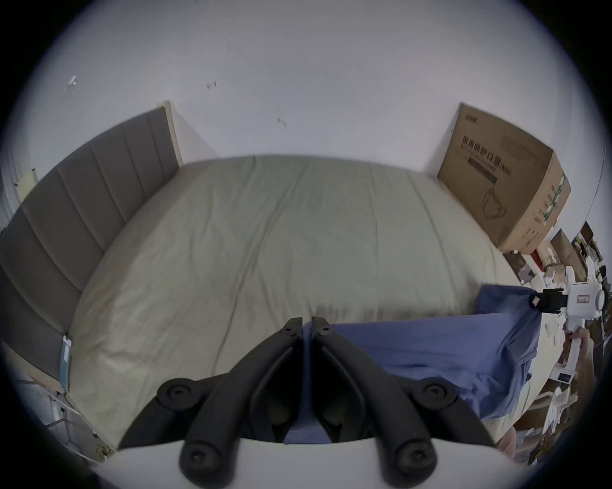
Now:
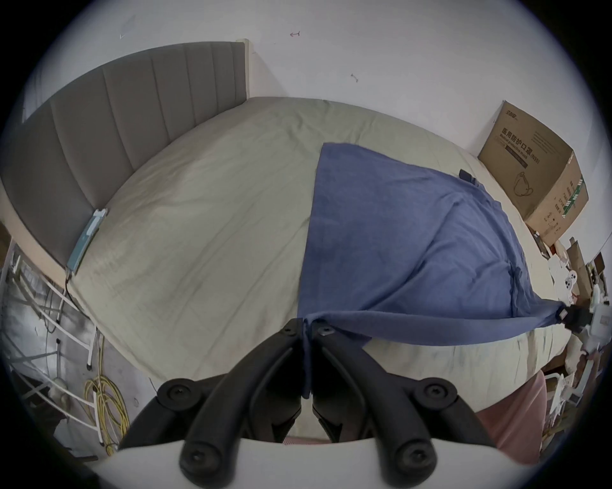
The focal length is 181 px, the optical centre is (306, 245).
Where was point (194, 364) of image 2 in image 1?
out of view
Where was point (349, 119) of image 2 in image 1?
[267, 189]
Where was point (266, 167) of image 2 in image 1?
[163, 311]
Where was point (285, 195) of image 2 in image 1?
[175, 353]
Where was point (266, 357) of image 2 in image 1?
on the gripper
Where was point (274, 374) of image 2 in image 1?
on the gripper
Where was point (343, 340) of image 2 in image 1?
on the gripper
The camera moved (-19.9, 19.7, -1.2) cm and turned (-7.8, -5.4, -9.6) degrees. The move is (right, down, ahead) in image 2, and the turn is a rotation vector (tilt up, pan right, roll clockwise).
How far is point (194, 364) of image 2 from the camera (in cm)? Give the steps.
Same point in image 1: out of view, so can't triangulate
Estimated depth ≈ 13.6 cm
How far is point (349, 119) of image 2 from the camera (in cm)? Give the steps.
Same point in image 1: (267, 189)
Lens distortion: too large to triangulate
Estimated depth ≈ 56.7 cm
